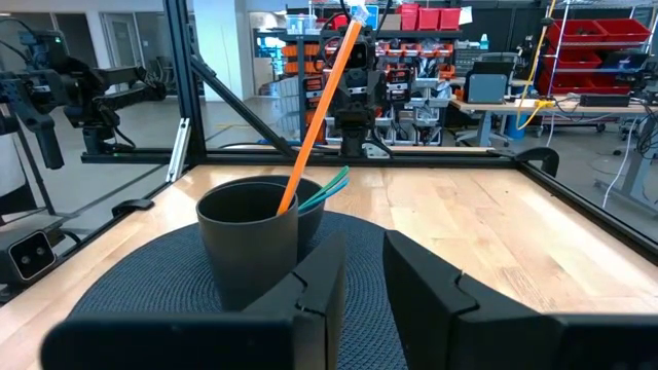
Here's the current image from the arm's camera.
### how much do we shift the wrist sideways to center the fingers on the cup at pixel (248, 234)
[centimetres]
6.6 cm left

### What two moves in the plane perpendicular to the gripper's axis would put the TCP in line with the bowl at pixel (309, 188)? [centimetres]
3.8 cm left, then 10.3 cm down

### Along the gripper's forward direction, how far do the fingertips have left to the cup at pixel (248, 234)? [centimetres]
roughly 10.6 cm

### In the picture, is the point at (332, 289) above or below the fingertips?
below

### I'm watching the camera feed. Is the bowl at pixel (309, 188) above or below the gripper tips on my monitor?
above

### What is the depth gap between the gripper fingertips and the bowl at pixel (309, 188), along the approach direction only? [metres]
roughly 0.322 m

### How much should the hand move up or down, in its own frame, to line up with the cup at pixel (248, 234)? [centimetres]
5.5 cm down

